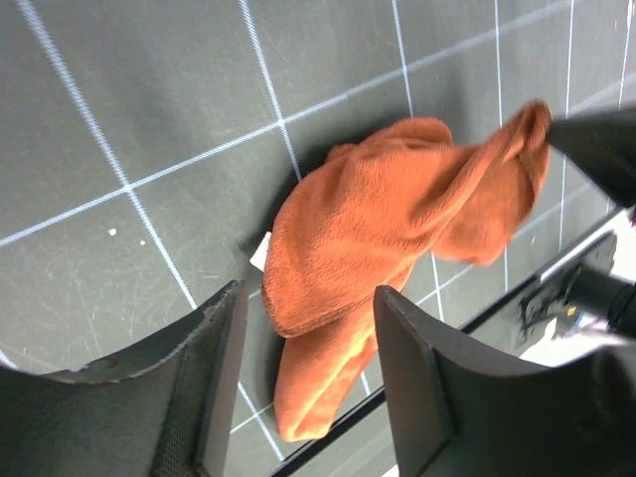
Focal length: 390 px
In this image, the depth of the spot at pixel <173, 252> is roughly 25.2 cm.
The estimated depth of the spot at pixel <563, 289> from the camera is 51.4 cm.
From where the picture was taken, the spot at pixel <521, 356> is about 54.1 cm away.
From the viewpoint of this photo, the spot at pixel <255, 140> is 25.5 cm away.
The range from the camera to the spot at pixel <437, 231> is 25.7 cm.
The camera is separated from the spot at pixel <4, 270> by 20.8 cm.
